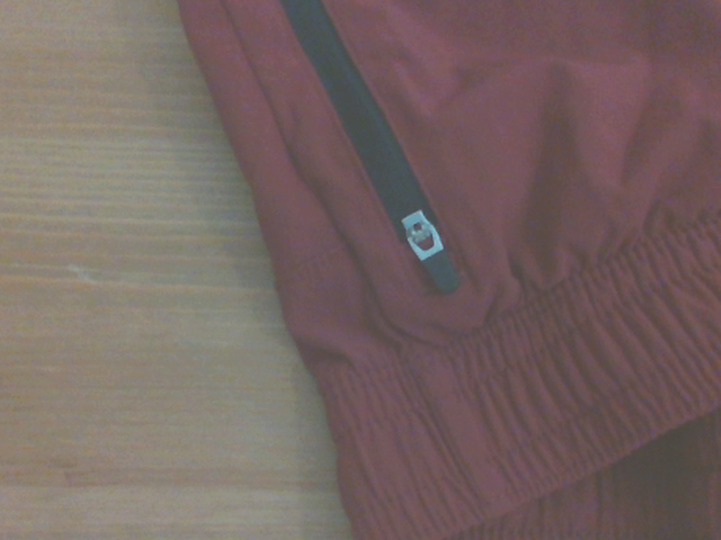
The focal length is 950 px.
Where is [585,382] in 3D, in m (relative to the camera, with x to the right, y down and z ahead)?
(0.051, 0.026, 0.213)

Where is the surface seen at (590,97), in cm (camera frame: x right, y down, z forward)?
(5.6, -4.2, 23.4)

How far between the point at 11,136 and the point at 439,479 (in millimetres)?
145

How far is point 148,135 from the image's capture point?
25.7cm

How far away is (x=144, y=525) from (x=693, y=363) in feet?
0.447

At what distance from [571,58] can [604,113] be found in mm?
21

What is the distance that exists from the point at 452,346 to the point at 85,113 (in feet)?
0.387

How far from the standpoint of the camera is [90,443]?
23.9 cm

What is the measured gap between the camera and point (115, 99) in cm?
26.0

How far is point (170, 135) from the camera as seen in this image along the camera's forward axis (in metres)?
0.257

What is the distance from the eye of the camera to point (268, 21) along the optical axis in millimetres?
242

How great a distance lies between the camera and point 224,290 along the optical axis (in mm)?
248

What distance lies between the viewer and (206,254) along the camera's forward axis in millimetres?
250

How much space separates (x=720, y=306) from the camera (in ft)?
0.687

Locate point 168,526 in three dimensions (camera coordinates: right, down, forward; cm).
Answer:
(-4.8, 6.4, 23.4)

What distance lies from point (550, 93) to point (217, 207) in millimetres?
90

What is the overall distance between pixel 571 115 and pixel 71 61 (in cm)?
13.4

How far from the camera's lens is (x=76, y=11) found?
0.266 m
